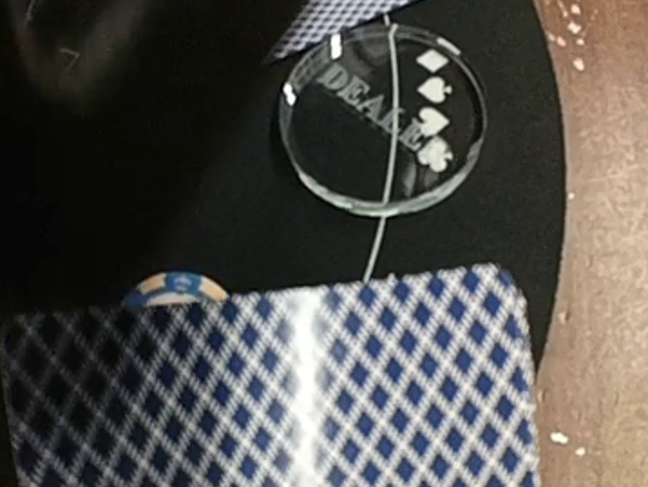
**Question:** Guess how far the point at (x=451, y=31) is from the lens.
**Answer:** About 18.6 cm from the camera.

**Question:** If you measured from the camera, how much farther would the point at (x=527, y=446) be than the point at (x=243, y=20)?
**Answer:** I'd say 2.7 cm.

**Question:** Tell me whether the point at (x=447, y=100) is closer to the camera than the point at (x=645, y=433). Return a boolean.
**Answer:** false

